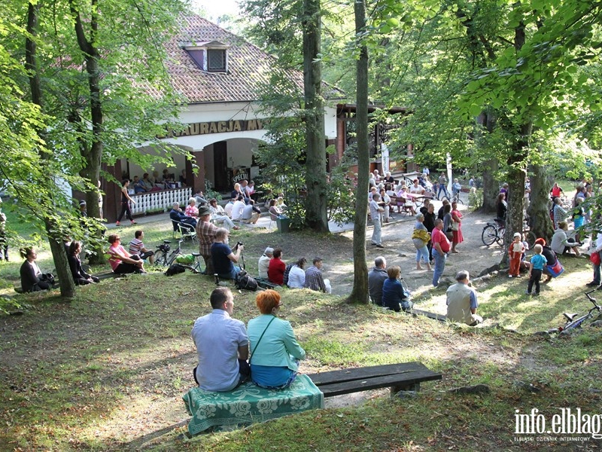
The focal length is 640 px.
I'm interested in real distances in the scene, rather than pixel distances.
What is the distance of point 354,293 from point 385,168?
2163 cm

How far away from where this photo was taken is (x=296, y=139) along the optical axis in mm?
21421

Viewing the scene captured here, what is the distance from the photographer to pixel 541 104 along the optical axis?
794 centimetres

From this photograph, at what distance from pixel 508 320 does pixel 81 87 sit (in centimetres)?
1003

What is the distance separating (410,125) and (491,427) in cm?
1177

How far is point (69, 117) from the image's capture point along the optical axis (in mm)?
13089

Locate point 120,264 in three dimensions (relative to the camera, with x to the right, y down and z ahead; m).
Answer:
(-3.82, 0.81, 13.60)

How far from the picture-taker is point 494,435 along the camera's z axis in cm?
535

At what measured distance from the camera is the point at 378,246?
20.4 m

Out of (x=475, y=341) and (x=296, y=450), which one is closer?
(x=296, y=450)

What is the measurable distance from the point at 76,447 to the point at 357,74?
713cm

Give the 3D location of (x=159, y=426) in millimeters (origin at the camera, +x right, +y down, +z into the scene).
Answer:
(-1429, 2031, 6499)

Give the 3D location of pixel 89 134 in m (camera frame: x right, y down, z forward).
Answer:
(-3.93, -1.70, 11.93)

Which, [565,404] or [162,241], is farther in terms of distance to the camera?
[162,241]

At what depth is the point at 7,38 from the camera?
1193 centimetres

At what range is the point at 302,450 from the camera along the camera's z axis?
16.7 feet

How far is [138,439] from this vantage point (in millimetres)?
6173

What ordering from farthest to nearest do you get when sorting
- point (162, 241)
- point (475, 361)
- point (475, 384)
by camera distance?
point (162, 241), point (475, 361), point (475, 384)

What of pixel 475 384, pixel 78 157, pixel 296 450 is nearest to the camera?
pixel 296 450

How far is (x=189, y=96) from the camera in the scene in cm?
2594

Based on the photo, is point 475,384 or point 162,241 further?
point 162,241

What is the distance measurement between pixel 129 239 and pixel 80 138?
825 cm

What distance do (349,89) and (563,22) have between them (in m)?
33.2
